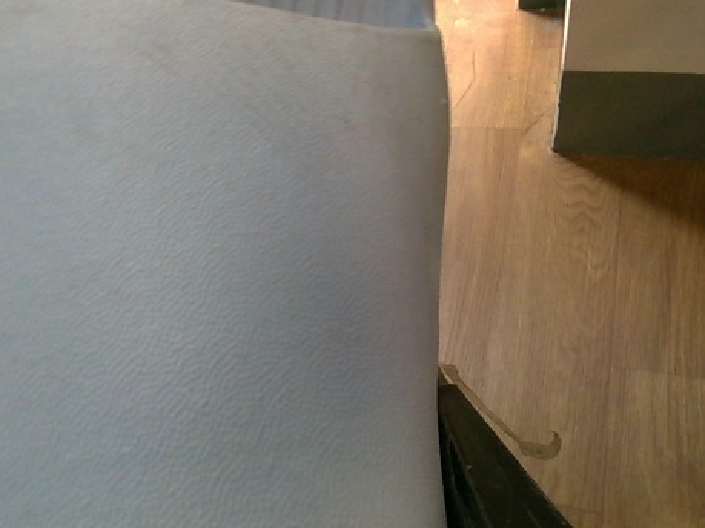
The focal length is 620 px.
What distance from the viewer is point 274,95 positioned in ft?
0.23

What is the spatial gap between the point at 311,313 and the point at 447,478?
25 mm

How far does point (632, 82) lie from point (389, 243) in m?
0.62

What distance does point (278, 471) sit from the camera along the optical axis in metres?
0.06

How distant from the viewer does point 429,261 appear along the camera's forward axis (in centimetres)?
8.0

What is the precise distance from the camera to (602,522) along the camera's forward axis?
19.82 inches

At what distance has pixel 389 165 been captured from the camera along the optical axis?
7.5 cm

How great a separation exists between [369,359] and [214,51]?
0.131 ft

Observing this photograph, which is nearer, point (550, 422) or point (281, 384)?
point (281, 384)

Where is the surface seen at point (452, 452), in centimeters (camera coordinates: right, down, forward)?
(1.2, 2.2, 7.2)

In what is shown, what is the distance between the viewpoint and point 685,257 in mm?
604

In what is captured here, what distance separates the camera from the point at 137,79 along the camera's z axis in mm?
69

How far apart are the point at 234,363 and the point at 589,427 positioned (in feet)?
1.78

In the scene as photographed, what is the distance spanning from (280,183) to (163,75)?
18 millimetres

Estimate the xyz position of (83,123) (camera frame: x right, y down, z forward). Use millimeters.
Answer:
(-30, -16, 67)

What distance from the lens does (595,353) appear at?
571 mm

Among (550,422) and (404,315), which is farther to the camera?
(550,422)

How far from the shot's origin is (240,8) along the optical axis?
74 mm

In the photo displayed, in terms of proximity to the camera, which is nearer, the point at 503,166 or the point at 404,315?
the point at 404,315

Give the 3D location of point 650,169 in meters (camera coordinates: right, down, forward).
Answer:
(0.323, -0.102, 0.662)
